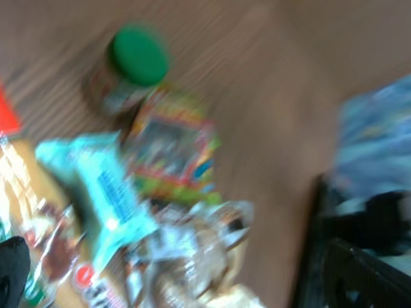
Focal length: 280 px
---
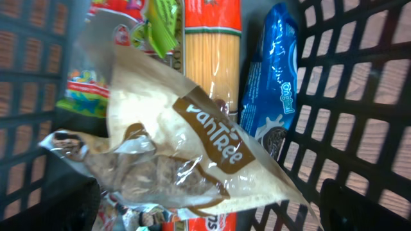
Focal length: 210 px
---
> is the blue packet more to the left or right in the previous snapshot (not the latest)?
left
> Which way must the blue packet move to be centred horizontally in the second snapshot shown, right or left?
left
